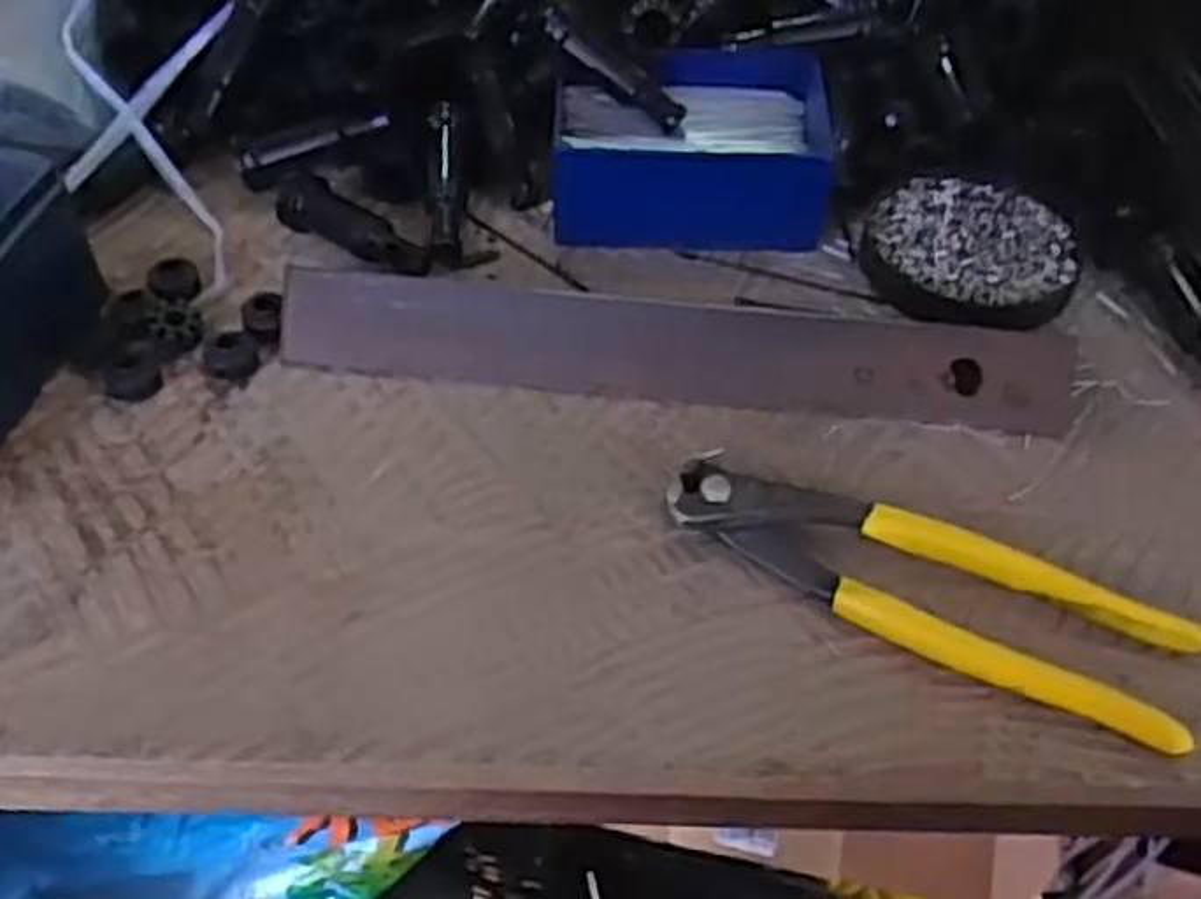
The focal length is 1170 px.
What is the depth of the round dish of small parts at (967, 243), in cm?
47.4
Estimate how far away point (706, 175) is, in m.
0.470
